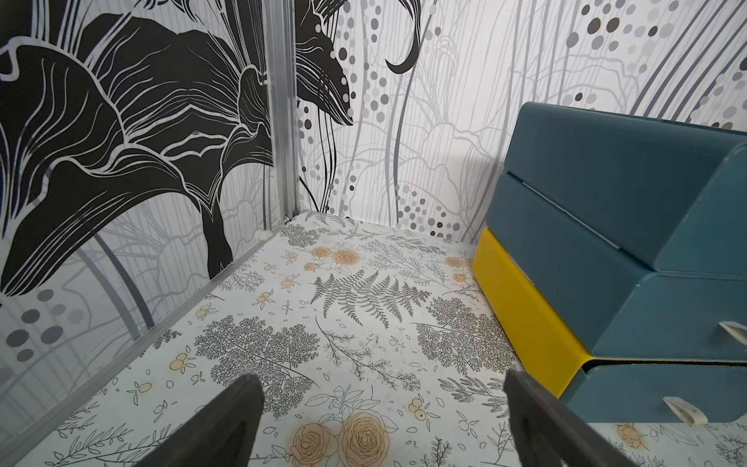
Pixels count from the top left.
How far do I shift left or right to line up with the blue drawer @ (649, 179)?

Right 175 millimetres

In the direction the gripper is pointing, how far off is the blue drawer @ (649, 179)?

102 millimetres

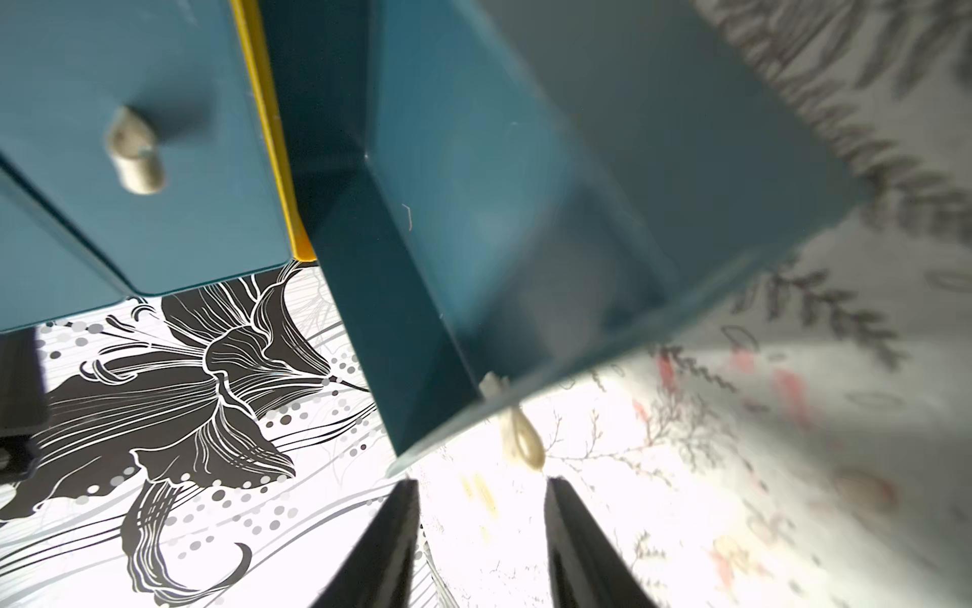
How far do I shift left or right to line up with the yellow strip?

Left 82 millimetres

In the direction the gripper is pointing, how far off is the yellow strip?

81 millimetres

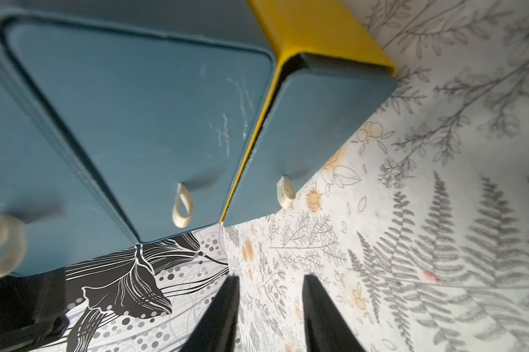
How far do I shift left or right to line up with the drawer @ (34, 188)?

Left 100 millimetres

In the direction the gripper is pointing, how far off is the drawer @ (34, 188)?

10 millimetres

